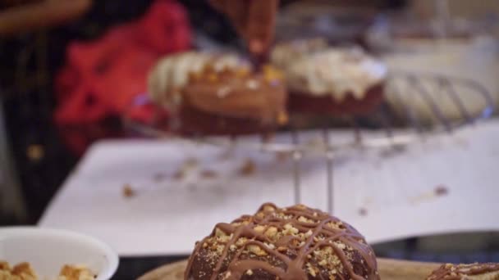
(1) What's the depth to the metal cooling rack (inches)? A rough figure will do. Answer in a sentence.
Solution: Along the camera's viewing axis, the metal cooling rack is 39 inches out.
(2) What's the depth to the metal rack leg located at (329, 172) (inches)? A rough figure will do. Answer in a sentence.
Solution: Along the camera's viewing axis, the metal rack leg located at (329, 172) is 30 inches out.
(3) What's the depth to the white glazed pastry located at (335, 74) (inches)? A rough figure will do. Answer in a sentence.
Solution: Along the camera's viewing axis, the white glazed pastry located at (335, 74) is 33 inches out.
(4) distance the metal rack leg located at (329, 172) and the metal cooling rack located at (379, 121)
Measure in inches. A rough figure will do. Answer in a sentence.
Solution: The Euclidean distance from the metal rack leg located at (329, 172) to the metal cooling rack located at (379, 121) measures 10 inches.
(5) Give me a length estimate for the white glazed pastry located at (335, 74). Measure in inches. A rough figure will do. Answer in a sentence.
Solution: Measured along its longest side, the white glazed pastry located at (335, 74) is about 3 inches.
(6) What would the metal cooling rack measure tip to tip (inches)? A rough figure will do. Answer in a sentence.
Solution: Measured end to end, the metal cooling rack is approximately 13 inches.
